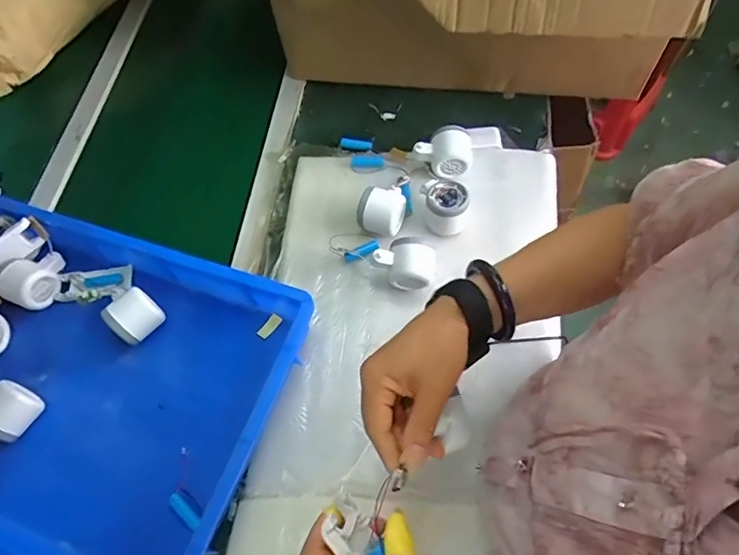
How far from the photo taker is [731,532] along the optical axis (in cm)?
20.8

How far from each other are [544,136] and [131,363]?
0.677 m

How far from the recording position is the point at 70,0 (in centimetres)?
90.8

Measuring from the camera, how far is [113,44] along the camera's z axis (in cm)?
92.3

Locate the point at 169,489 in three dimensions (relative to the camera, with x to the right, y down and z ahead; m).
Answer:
(-0.226, 0.240, 0.557)

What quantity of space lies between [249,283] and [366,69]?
0.415 meters

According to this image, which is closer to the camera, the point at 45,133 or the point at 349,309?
the point at 349,309

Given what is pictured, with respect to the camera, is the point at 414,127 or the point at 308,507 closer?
the point at 308,507

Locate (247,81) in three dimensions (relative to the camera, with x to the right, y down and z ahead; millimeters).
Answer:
(-213, -342, 902)

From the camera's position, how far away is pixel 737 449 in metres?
0.219

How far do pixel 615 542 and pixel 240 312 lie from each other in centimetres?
51.4

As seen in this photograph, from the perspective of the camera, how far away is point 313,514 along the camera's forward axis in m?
0.540

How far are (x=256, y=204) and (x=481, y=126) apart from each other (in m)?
0.366

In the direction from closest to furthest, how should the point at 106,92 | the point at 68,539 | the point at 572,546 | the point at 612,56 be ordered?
the point at 572,546
the point at 68,539
the point at 612,56
the point at 106,92

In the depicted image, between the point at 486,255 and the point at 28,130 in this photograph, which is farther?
the point at 28,130

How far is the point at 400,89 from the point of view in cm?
82.3

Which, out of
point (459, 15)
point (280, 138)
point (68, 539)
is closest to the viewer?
point (68, 539)

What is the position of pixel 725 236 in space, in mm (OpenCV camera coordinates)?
(189, -22, 262)

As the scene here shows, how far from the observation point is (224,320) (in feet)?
2.182

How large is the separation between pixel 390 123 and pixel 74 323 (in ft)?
1.798

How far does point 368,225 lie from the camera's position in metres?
0.681

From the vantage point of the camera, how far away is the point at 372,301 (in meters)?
0.659

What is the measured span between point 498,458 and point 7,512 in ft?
1.807
